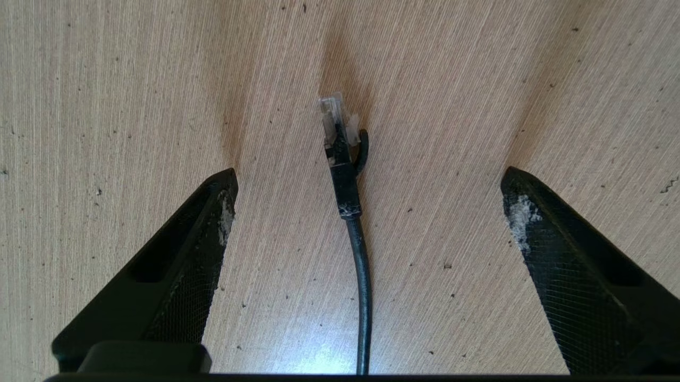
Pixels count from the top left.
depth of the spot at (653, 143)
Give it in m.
0.105

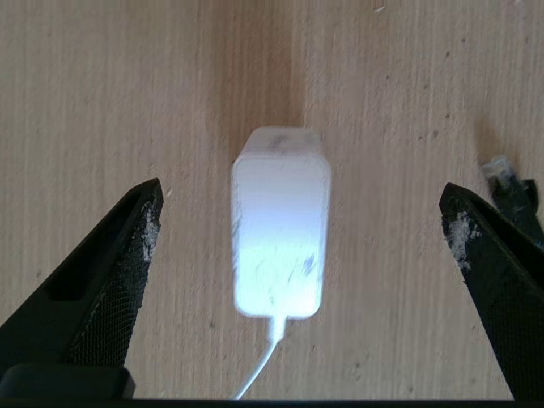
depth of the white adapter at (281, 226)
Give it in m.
0.107

